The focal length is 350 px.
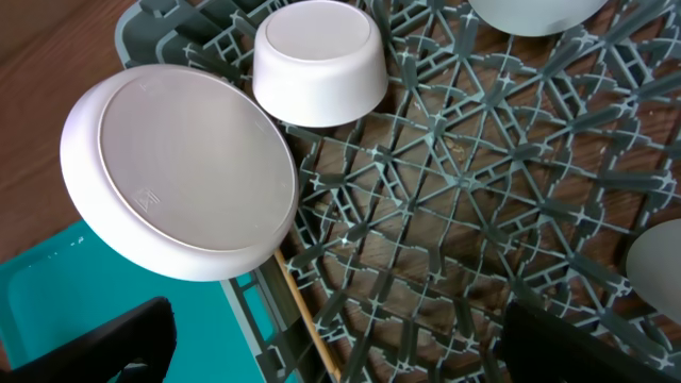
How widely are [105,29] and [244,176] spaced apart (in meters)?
0.342

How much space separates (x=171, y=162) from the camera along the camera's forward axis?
0.242 metres

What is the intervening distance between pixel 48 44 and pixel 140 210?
0.435 metres

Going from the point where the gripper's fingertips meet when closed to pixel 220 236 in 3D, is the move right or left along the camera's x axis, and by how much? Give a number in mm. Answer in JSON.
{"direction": "left", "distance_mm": 82}

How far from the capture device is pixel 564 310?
11.19 inches

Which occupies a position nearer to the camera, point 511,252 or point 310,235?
point 511,252

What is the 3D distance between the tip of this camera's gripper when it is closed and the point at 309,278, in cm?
27.9

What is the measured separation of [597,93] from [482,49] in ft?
0.336

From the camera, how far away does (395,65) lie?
1.098 ft

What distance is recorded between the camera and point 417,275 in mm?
344

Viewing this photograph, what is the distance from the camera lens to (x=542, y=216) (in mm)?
303

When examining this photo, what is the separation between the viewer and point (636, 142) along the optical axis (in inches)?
11.23

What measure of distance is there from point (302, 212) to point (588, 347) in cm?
30.6

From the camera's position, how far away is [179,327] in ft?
1.387

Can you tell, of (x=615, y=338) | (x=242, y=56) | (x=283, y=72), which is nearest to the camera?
(x=283, y=72)

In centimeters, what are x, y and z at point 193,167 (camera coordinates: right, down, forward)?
(-10.6, -1.6, 25.2)

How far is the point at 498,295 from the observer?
0.323 metres

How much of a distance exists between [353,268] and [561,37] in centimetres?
28.2

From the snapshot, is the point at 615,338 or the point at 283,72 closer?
the point at 283,72

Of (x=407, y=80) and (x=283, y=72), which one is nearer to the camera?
(x=283, y=72)

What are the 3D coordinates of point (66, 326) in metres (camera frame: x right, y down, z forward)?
(-0.375, 0.188, 0.473)

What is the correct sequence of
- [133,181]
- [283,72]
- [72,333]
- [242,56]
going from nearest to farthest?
[133,181] < [283,72] < [242,56] < [72,333]

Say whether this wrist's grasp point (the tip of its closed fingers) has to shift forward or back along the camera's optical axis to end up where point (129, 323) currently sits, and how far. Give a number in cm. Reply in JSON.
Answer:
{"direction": "back", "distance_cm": 1.9}

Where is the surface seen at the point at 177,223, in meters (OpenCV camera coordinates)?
(-0.105, 0.022, 0.225)

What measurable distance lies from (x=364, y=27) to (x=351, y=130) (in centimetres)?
10.9

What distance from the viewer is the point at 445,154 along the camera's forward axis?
325mm

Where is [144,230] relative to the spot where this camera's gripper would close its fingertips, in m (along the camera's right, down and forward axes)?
(-0.117, -0.010, 0.114)
